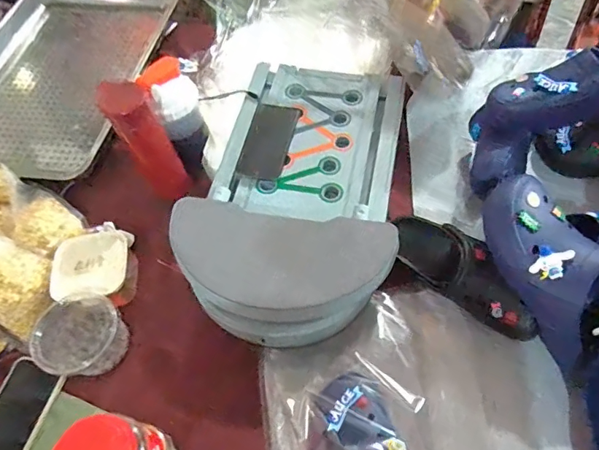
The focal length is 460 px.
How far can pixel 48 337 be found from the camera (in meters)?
0.675

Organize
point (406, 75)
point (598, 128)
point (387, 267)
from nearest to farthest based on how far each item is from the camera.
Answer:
point (387, 267)
point (598, 128)
point (406, 75)

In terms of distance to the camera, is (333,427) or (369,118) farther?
(369,118)

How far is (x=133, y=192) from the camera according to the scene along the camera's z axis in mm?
837

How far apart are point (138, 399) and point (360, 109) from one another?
0.588 metres

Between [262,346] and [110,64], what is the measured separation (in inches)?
27.81

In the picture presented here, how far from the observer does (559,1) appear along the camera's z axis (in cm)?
175.4

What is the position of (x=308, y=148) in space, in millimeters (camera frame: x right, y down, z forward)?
(17, -129, 786)

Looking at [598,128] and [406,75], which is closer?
[598,128]

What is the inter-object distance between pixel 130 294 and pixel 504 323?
0.568 metres

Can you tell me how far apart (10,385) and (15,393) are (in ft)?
0.044

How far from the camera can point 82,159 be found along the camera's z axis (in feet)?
2.927

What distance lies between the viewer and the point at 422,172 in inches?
31.75

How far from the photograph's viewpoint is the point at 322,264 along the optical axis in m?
0.633

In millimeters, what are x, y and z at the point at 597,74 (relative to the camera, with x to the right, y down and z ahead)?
(453, -230, 663)

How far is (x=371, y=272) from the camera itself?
622 millimetres

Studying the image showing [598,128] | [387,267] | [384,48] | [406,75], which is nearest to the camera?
[387,267]

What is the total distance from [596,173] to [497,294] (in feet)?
1.055

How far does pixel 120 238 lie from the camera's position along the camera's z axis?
753mm

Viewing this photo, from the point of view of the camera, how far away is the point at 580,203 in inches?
29.86

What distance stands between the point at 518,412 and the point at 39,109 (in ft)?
3.380

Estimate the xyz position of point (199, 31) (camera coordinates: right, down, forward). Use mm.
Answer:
(-247, -487, 1206)

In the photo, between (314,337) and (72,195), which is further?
(72,195)
